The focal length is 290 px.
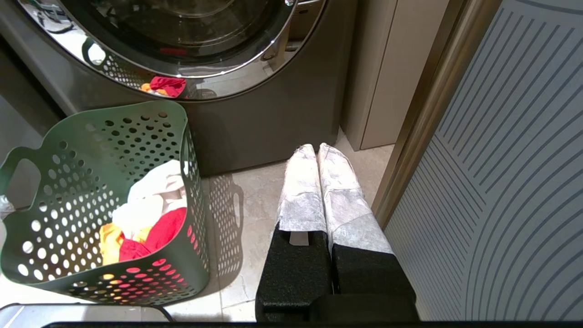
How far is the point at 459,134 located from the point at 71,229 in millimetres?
693

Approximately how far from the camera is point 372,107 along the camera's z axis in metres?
0.79

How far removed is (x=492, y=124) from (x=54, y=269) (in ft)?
2.27

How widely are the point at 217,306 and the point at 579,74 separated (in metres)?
0.68

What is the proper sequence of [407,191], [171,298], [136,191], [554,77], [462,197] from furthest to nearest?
[136,191]
[171,298]
[407,191]
[462,197]
[554,77]

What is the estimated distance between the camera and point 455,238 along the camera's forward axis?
16.33 inches

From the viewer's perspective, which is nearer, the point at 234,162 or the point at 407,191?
the point at 407,191

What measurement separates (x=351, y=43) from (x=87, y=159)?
2.229 ft

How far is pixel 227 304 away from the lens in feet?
2.09

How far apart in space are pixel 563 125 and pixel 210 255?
68.7 centimetres

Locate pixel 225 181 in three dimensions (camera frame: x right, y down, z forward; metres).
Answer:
(-0.200, 0.046, 0.868)

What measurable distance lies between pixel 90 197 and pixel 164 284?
290 millimetres

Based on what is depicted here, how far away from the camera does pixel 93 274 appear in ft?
1.33

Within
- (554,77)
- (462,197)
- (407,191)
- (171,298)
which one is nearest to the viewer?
(554,77)

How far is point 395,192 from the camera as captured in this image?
526 mm

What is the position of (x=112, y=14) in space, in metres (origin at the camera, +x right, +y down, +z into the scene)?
(-0.311, -0.262, 0.498)

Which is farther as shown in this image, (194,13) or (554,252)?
(194,13)

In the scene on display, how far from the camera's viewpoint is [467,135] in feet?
1.15

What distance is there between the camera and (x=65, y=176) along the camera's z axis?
584mm

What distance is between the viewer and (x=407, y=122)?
0.42 metres

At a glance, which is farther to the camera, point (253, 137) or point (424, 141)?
point (253, 137)

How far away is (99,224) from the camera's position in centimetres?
65.2

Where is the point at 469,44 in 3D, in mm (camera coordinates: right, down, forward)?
(185, -127, 301)
